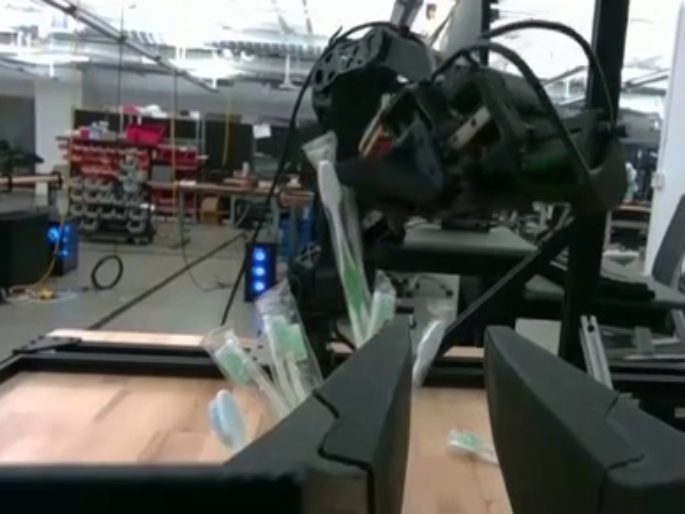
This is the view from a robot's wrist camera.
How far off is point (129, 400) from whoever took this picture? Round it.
57 cm.
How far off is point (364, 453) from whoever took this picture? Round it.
6 cm.
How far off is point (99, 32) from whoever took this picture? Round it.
465 cm.
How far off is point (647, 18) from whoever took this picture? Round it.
349 cm.
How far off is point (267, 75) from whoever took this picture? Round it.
474 cm.
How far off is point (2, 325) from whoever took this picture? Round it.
307 cm.
